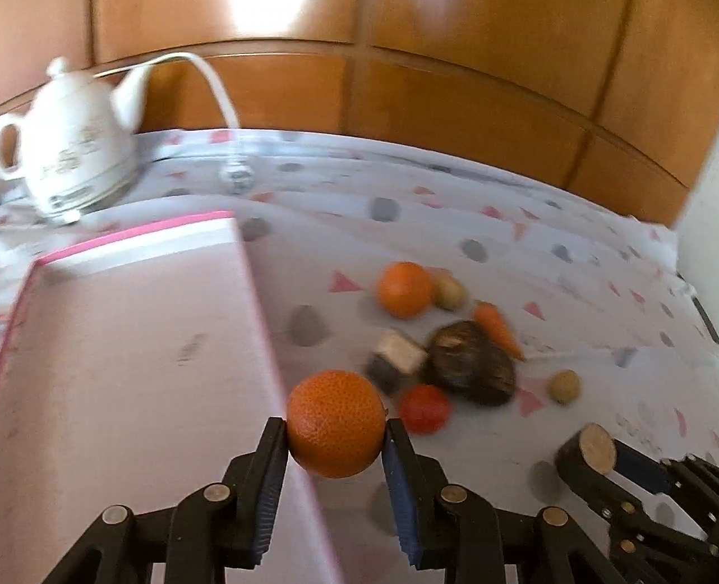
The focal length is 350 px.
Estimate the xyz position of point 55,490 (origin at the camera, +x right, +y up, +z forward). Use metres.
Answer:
(-0.165, -0.102, 0.108)

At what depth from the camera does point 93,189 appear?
288 mm

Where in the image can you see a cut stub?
(395, 355)

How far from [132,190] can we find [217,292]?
238 mm

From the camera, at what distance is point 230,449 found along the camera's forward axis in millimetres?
154

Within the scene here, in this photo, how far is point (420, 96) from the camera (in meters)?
0.42

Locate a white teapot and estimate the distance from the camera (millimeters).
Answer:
[67,142], 235 millimeters

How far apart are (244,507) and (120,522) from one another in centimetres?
3.1

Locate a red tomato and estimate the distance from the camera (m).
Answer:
(423, 408), 0.174 m

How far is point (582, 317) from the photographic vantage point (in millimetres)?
307

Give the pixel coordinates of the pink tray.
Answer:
(112,394)

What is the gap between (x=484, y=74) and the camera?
39.4 cm

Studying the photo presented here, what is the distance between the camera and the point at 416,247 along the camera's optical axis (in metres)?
0.32

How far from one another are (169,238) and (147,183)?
0.17 metres

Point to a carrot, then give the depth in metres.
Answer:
(498, 330), 0.247 metres

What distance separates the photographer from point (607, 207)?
532 millimetres

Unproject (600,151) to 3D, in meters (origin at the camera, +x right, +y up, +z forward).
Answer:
(0.423, 0.260, 0.459)

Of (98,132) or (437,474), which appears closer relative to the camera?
(437,474)

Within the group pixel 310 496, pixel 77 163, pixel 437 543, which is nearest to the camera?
pixel 437 543

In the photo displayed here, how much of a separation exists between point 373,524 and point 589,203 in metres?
0.62

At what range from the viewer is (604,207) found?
0.53 meters
